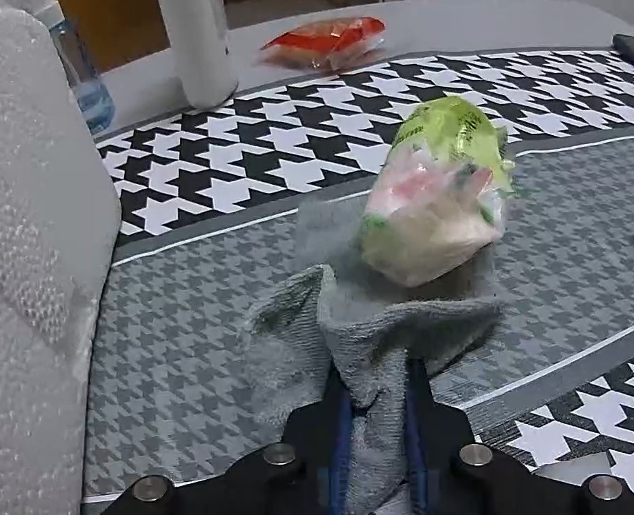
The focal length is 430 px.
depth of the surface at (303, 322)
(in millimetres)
Maybe 120 millimetres.

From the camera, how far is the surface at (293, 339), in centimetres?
Looks like 12.0 centimetres.

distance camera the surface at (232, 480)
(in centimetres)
Roughly 7.1 centimetres.

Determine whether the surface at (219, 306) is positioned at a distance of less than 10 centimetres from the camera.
No

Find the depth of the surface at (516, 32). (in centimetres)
Around 30.9 centimetres.

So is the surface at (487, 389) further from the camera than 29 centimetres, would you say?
No

